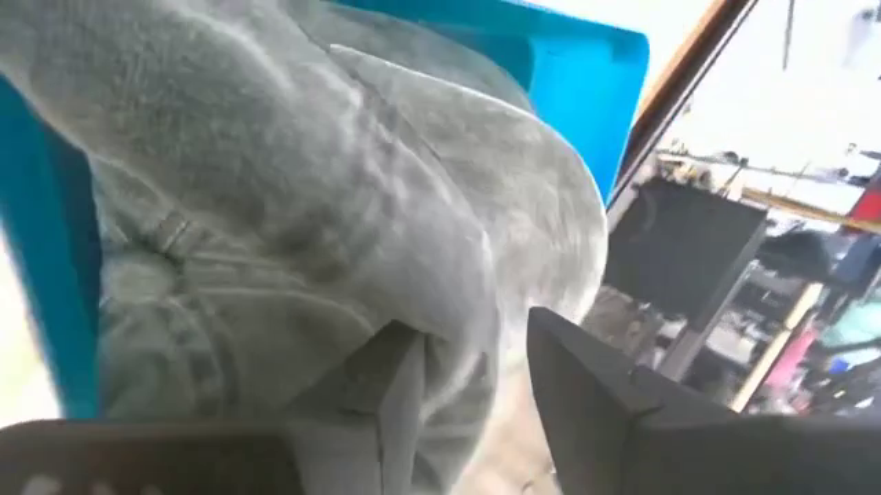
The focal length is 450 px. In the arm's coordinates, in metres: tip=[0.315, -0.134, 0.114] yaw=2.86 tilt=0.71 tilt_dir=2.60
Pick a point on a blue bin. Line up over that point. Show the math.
Blue bin: pixel (576, 61)
Spot straight below the gripper: (481, 327)
Offset right in the image ≈ 0.168 m
Offset up in the image ≈ 0.038 m
Image right, in the arm's axes = (cos(yaw), sin(yaw)) = (cos(2.86), sin(2.86)) = (-0.961, 0.278)
Image up, in the arm's axes = (-sin(yaw), cos(yaw)) = (-0.278, -0.961)
Move = offset right * image right + offset up * image up = 0.168 * (-0.961, 0.278) + 0.038 * (-0.278, -0.961) = (-0.172, 0.010) m
Target = tip + move = (0.315, -0.134) + (-0.172, 0.010) = (0.143, -0.124) m
Length of the move = sqrt((-0.172)^2 + 0.010^2) = 0.172 m
Lined up to begin with (within 0.02 m)? 0.172 >= 0.02, so no
